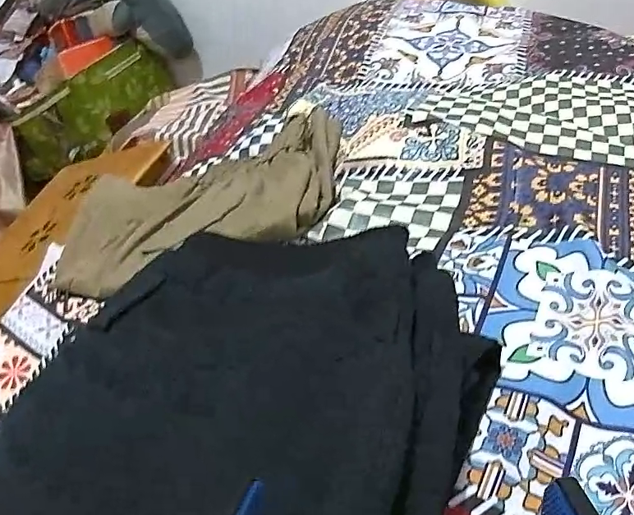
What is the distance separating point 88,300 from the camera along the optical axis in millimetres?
484

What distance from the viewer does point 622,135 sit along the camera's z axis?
405 millimetres

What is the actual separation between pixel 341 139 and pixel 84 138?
1387mm

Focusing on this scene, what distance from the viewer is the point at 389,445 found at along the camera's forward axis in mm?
167

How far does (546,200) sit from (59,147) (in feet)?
5.604

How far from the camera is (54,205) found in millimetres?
889

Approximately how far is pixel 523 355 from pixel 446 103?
0.986 ft

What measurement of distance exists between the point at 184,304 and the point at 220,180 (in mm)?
281

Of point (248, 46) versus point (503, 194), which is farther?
point (248, 46)

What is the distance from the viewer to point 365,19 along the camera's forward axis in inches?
28.85

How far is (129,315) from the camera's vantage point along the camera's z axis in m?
0.267

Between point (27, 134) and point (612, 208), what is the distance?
183.9 centimetres

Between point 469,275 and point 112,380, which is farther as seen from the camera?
point 469,275

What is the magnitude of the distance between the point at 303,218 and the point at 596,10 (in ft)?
4.501

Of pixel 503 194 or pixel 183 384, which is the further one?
pixel 503 194

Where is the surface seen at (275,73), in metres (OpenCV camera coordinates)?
(-0.072, -0.291, 0.763)

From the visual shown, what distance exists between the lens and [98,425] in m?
0.210

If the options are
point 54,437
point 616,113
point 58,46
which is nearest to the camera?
point 54,437

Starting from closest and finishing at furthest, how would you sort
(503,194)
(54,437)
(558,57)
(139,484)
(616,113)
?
1. (139,484)
2. (54,437)
3. (503,194)
4. (616,113)
5. (558,57)

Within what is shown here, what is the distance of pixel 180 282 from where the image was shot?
282 millimetres

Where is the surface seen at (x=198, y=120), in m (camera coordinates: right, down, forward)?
(-0.258, -0.300, 1.049)

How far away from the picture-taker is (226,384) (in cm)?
21.4

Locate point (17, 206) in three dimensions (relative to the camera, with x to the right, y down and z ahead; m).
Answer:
(-1.081, -0.236, 1.604)
